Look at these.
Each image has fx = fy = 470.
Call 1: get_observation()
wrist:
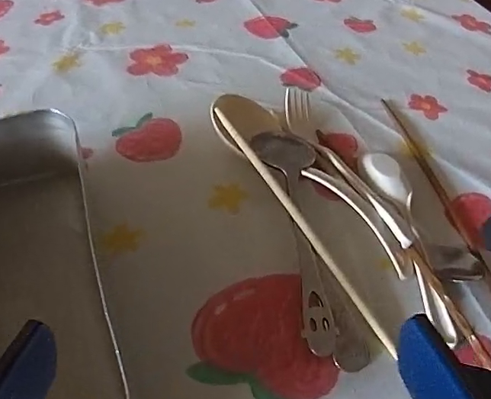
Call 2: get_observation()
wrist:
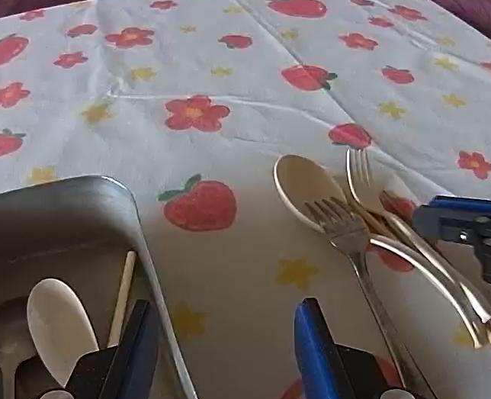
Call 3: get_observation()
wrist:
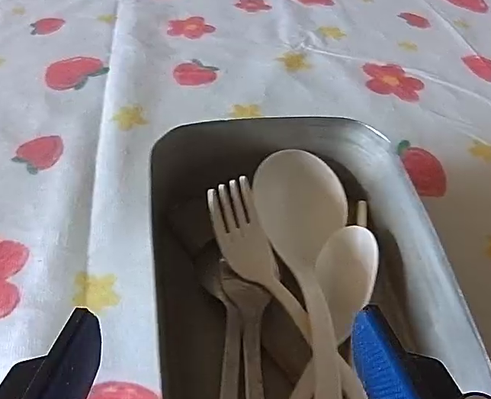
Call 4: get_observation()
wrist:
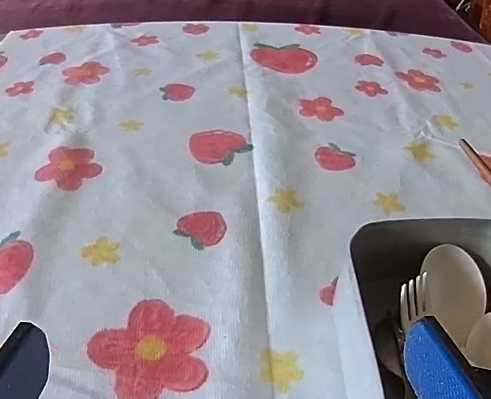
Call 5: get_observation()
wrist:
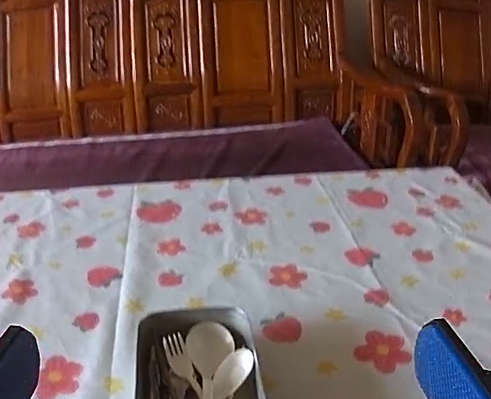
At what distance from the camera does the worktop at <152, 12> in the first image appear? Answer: approx. 18.6 inches
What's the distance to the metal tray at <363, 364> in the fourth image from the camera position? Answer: approx. 8.2 inches
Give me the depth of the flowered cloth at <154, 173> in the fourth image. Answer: approx. 14.5 inches
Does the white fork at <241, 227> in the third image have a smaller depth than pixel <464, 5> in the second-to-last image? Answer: yes
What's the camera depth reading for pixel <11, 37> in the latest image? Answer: approx. 54.4 inches
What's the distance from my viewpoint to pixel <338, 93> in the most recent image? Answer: approx. 60.4 inches
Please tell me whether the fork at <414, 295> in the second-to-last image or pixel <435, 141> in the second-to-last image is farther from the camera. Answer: pixel <435, 141> in the second-to-last image
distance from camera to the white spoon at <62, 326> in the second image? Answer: approx. 8.6 inches
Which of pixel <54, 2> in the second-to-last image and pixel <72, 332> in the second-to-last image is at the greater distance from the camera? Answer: pixel <54, 2> in the second-to-last image
